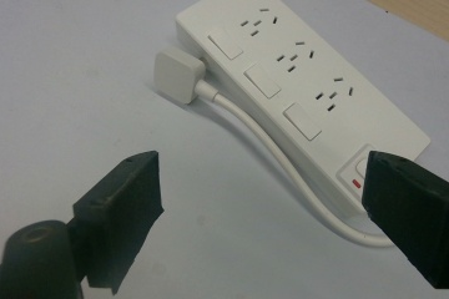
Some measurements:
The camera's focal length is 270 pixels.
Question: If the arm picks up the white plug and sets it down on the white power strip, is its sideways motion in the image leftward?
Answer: no

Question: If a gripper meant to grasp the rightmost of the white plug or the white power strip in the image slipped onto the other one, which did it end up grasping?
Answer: the white plug

